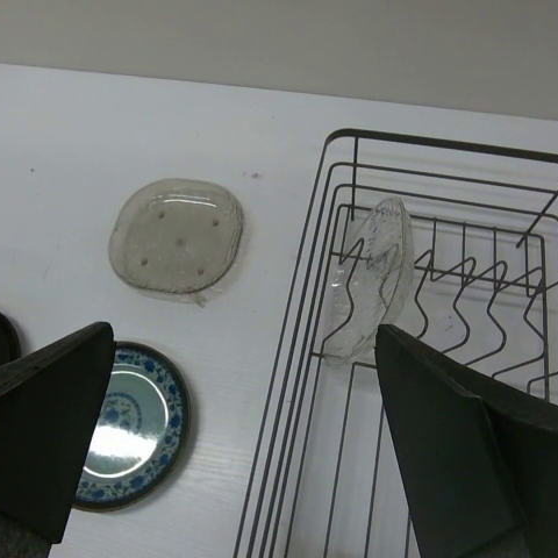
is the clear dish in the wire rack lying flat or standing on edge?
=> standing on edge
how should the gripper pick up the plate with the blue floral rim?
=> Grip it gently by the rim and keep it level, since it could chip if dropped.
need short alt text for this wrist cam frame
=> A gripper over a white table with a patterned plate, a clear dish and a wire dish rack holding another clear dish.
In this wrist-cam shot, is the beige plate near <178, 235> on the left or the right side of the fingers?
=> left
